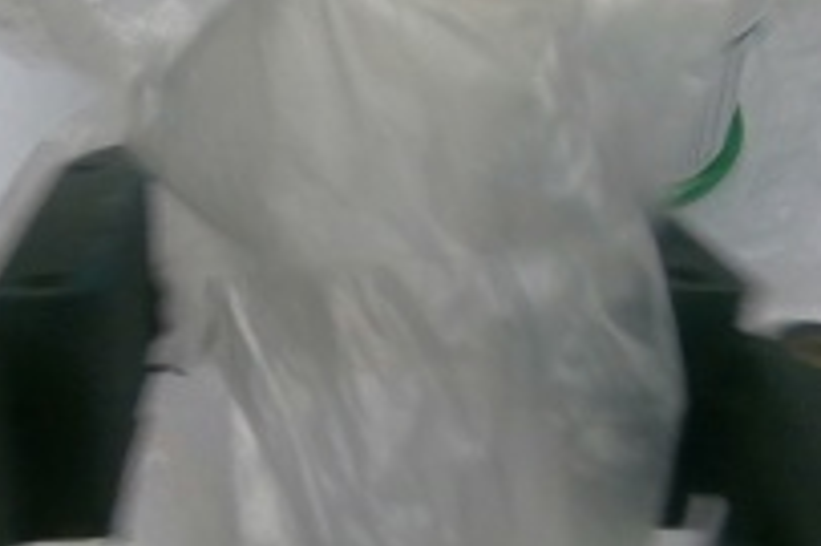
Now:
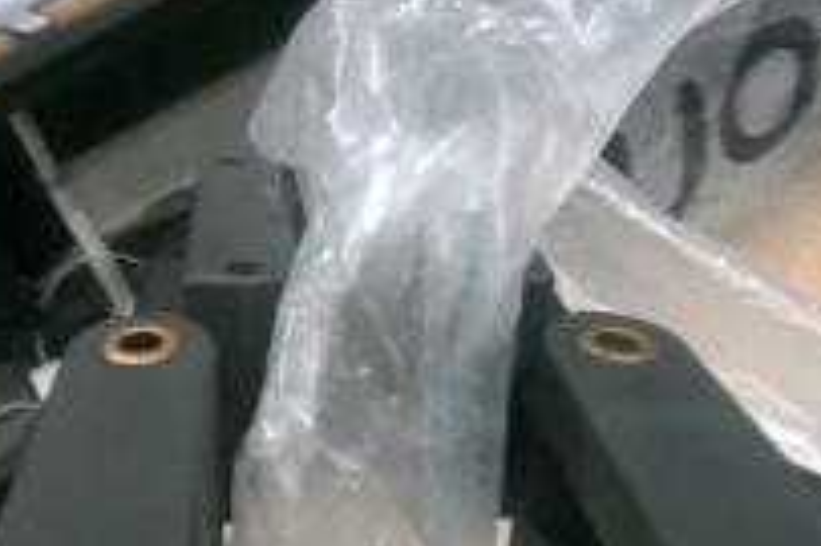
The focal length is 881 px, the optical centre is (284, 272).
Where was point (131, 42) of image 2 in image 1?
out of view
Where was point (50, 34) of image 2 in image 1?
out of view
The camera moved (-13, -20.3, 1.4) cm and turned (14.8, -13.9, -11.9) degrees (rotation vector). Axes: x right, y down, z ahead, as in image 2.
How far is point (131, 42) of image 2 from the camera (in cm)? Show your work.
In image 1: out of view, so can't triangulate
Estimated depth ≈ 91.6 cm
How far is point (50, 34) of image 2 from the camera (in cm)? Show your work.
In image 1: out of view, so can't triangulate
Estimated depth ≈ 93.6 cm
